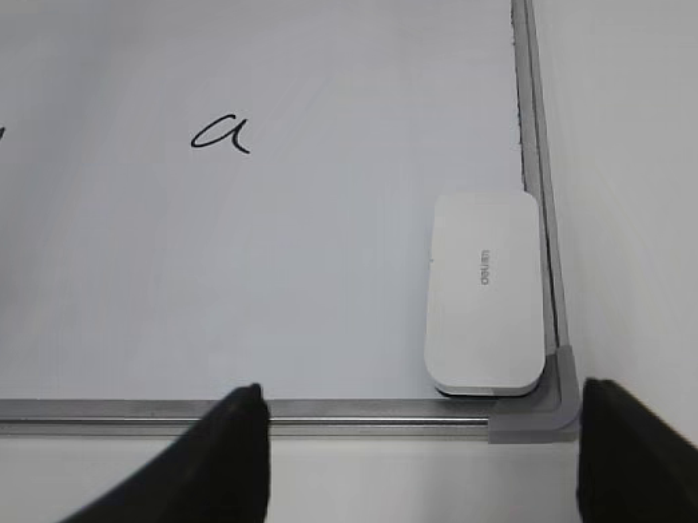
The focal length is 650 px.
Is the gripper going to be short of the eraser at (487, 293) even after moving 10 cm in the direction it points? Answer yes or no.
yes
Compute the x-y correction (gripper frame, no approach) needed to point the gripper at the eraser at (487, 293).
3.9 cm to the right and 7.2 cm down
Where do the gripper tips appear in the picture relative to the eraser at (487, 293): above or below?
below
